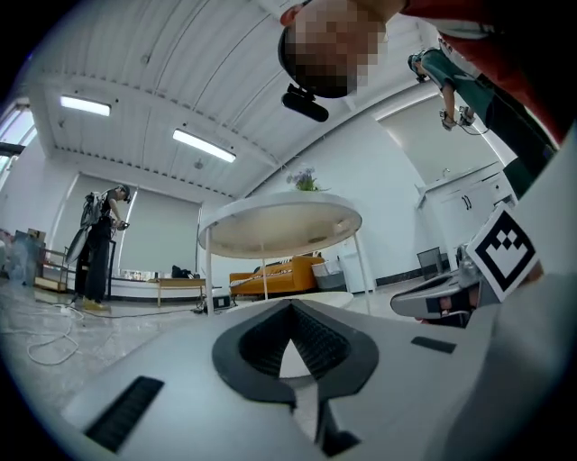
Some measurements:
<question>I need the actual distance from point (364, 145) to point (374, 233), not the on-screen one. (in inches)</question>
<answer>roughly 56.8 in</answer>
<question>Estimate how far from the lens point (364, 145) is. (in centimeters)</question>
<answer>181.6 cm, roughly.</answer>
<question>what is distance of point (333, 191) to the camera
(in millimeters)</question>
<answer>2080 mm, roughly.</answer>
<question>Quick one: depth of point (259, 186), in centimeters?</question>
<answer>347.6 cm, roughly.</answer>
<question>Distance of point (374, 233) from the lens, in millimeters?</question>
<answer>It's about 1599 mm away.</answer>
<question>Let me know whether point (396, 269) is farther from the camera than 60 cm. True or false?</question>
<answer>True.</answer>
